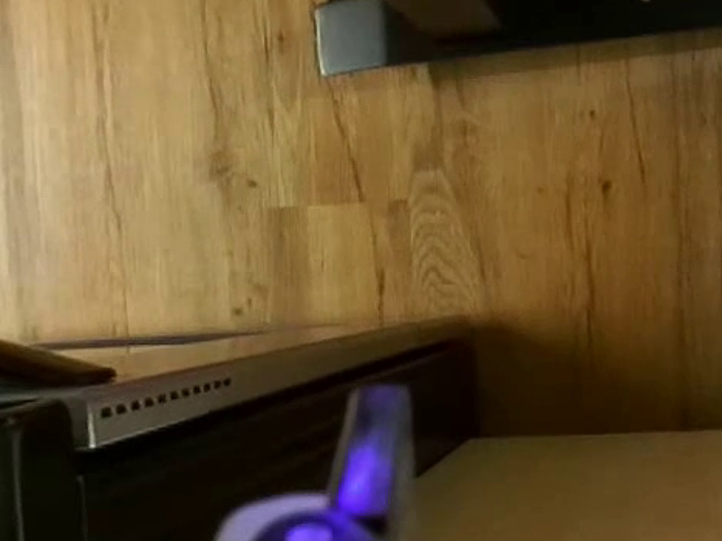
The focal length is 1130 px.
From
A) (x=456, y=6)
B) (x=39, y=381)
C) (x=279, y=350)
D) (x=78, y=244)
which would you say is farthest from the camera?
(x=78, y=244)

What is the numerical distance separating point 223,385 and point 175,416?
6.0 centimetres

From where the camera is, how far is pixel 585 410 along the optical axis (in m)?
1.282

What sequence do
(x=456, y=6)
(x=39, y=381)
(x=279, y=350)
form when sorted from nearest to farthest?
(x=39, y=381) < (x=279, y=350) < (x=456, y=6)

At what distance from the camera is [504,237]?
1315 mm

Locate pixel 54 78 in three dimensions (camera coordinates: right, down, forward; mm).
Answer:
(-373, -237, 1483)

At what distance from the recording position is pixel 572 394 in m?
1.287

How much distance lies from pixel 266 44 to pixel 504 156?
322 millimetres

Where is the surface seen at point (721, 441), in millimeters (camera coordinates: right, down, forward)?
(354, 168, 1076)

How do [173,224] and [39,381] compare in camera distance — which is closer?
[39,381]

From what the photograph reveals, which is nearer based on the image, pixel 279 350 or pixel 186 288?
pixel 279 350

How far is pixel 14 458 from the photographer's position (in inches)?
17.09

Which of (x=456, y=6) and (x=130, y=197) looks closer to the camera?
(x=456, y=6)

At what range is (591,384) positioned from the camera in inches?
50.43

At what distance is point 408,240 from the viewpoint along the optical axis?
1.348 m

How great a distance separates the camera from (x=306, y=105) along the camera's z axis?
138.7 cm

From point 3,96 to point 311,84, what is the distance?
15.79 inches

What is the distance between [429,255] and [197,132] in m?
0.326

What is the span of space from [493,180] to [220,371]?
2.490ft

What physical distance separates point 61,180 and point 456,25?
1.880 ft

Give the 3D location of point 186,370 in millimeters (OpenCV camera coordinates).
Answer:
(-86, 51, 587)

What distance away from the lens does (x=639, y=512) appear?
2.298 feet

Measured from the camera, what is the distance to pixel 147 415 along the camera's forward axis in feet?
1.738
